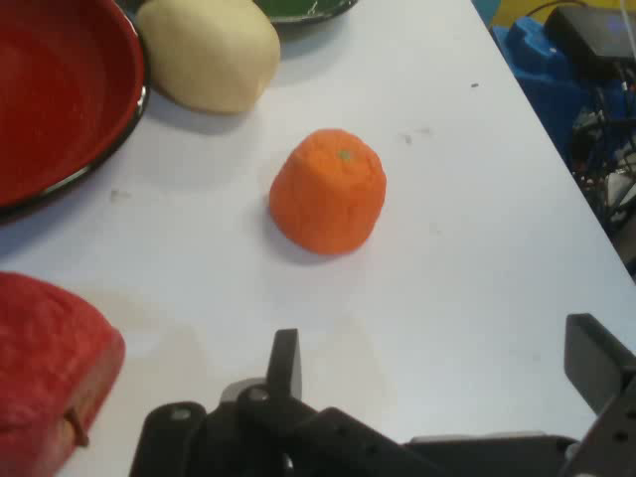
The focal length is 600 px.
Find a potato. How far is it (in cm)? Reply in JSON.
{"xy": [209, 52], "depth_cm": 34.4}
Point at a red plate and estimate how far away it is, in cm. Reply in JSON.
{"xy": [60, 98], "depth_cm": 35.5}
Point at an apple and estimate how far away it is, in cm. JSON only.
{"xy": [46, 374], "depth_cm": 20.2}
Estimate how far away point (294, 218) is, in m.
0.326
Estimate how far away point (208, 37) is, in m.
0.342
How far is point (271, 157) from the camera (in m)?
0.379
